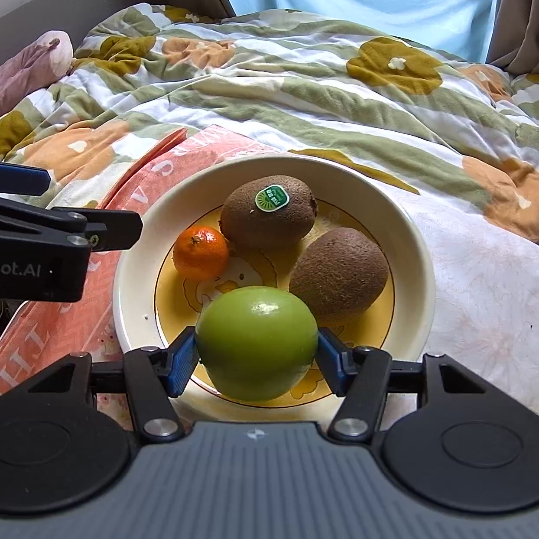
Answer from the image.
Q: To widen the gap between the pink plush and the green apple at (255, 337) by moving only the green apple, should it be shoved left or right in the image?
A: right
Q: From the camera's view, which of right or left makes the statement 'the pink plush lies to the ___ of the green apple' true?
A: left
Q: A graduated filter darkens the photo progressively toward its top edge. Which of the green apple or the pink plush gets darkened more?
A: the pink plush
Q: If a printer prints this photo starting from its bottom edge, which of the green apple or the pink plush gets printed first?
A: the green apple
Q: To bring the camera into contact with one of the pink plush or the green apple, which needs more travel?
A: the pink plush
